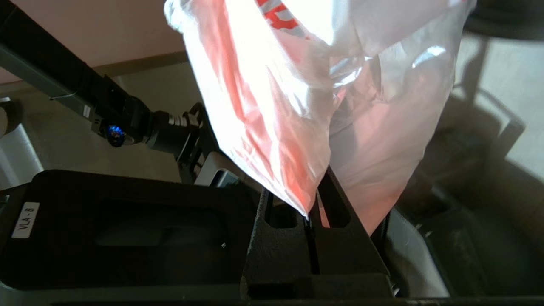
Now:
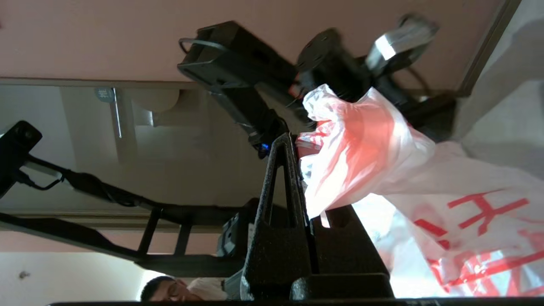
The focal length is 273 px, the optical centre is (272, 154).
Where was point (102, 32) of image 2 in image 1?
out of view
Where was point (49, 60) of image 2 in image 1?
out of view
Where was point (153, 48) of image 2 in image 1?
out of view
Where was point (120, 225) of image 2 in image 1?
out of view
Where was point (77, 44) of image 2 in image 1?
out of view
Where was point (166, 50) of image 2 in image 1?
out of view
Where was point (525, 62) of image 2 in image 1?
out of view
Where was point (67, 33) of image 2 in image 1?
out of view
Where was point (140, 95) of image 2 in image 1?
out of view
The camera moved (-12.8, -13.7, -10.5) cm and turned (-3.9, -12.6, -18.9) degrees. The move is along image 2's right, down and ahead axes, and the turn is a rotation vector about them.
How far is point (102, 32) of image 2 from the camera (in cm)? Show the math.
Same point in image 1: out of view, so can't triangulate
Depth ~ 68.7 cm
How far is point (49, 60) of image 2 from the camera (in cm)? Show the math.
Same point in image 1: out of view, so can't triangulate
Depth ~ 74.0 cm
